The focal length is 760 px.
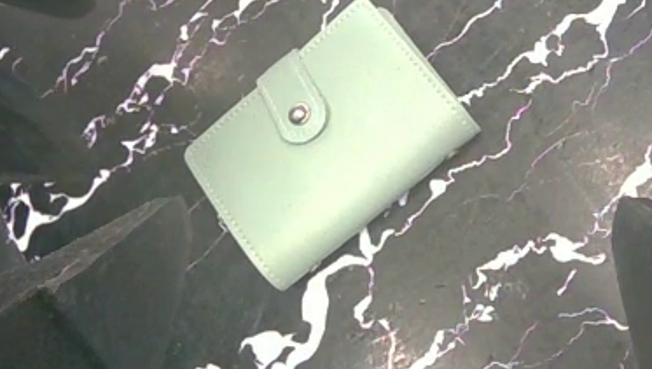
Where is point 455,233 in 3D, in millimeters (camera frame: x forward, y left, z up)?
(304, -53, -19)

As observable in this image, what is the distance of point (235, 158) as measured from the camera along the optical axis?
0.32 m

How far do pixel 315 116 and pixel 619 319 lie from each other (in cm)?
14.1

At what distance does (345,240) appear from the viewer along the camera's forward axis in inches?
12.35

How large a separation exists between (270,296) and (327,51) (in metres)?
0.11

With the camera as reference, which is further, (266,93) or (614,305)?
(266,93)

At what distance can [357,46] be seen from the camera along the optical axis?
1.022 feet

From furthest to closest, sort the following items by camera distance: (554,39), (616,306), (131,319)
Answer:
(554,39) → (616,306) → (131,319)

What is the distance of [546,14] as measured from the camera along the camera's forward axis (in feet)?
1.00

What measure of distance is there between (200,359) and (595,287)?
167 millimetres

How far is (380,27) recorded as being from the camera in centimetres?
30.9

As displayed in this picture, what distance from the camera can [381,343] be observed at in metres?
0.31

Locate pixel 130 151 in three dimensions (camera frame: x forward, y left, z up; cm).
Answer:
(37.0, 9.1, 1.6)

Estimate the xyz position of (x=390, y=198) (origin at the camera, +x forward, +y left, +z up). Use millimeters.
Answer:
(306, -27, -5)

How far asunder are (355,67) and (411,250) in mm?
78

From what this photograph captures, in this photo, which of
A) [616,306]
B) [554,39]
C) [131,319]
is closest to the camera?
[131,319]

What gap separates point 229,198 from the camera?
320 mm

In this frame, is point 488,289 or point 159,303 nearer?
point 159,303

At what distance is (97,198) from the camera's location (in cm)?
37.2

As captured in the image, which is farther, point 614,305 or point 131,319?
point 614,305

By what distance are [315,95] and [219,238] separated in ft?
0.26

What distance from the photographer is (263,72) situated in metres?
0.35

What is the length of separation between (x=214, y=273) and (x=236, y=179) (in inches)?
1.86
